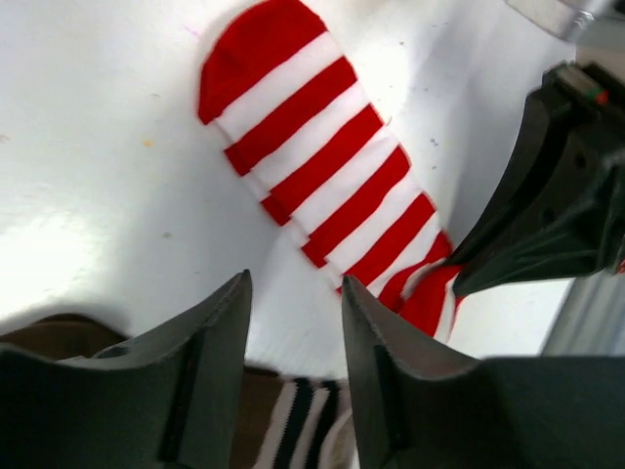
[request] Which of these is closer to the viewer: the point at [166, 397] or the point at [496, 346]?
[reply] the point at [166, 397]
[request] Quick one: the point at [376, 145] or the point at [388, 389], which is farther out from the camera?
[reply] the point at [376, 145]
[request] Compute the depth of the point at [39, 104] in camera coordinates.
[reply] 156 millimeters
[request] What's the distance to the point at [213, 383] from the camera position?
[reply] 95 millimeters
